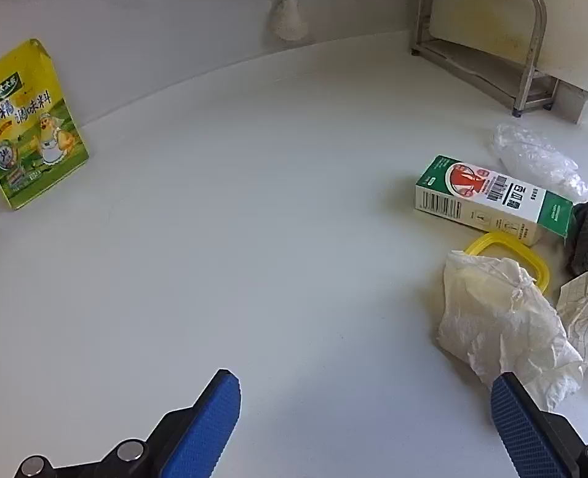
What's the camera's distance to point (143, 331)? 24.9 cm.
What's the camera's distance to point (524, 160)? 27.6 cm.
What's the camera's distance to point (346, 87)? 45.0 cm.
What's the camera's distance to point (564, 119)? 38.5 cm.
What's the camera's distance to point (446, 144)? 35.2 cm.
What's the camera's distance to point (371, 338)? 22.5 cm.
